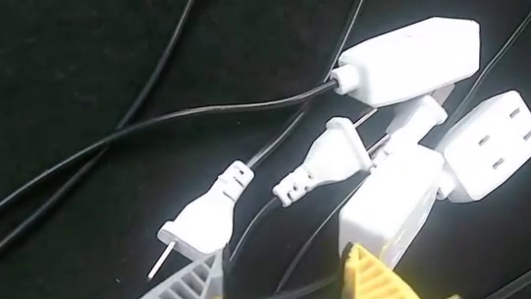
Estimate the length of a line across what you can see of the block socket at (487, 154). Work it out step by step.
Actual size: about 3.2 cm
Edges: (459, 121), (507, 178)
Apparent size = sqrt((507 - 459)^2 + (178 - 121)^2) = 75 px
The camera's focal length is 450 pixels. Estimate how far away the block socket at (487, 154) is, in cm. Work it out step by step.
Distance = focal length * actual size / apparent size = 450 * 3.2 / 75 = 19.2 cm
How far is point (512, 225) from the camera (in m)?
0.216
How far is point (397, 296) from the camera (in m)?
0.106
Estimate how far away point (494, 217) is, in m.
0.213
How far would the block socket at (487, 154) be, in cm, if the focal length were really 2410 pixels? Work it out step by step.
Distance = focal length * actual size / apparent size = 2410 * 3.2 / 75 = 102.8 cm
